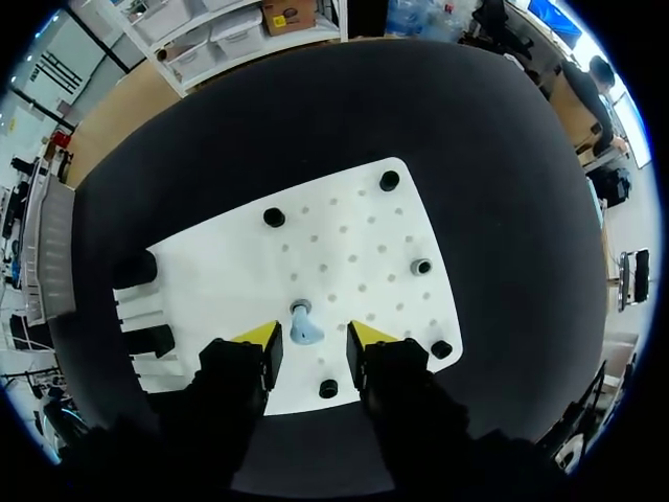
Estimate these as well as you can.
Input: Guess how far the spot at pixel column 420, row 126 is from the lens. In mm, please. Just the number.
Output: 155
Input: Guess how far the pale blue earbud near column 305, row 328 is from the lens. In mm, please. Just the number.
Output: 104
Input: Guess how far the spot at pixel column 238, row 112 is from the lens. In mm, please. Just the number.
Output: 171
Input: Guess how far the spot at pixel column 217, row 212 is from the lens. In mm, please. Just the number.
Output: 158
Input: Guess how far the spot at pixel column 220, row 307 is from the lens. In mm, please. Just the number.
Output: 141
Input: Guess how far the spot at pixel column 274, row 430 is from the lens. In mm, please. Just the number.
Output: 130
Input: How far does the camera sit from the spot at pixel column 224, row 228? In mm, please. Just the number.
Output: 148
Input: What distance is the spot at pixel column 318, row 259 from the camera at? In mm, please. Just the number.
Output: 140
